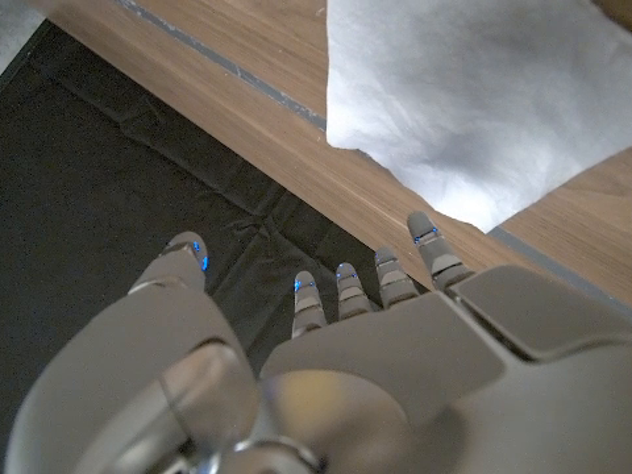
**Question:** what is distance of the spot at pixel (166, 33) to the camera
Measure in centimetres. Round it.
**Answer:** 33 centimetres.

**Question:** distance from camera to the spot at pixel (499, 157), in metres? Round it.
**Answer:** 0.17 metres.

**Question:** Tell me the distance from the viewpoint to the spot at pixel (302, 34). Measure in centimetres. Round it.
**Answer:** 19 centimetres.

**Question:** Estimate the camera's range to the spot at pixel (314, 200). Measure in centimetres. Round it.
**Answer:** 50 centimetres.

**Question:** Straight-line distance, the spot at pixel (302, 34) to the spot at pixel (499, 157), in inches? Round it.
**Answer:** 6 inches.

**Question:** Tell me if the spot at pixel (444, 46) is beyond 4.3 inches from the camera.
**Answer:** Yes.

